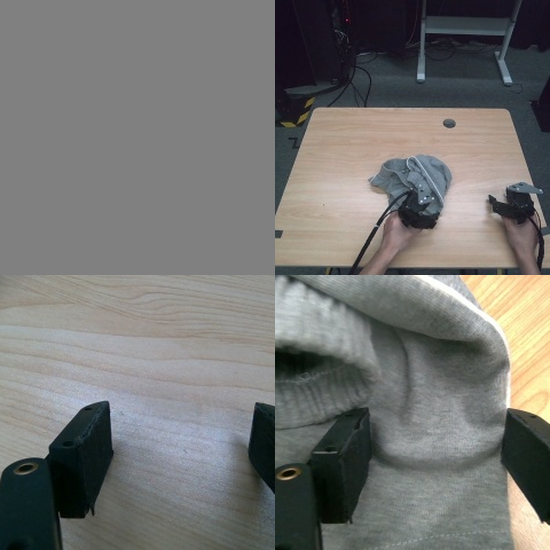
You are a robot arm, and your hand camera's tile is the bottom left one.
[request] Estimate depth: the point at (8, 442).
[reply] 11.8 cm
[request] distance camera the point at (80, 369)
[reply] 13.5 cm
[request] How far is the point at (242, 363) from where the picture was taken?
[reply] 13.0 cm
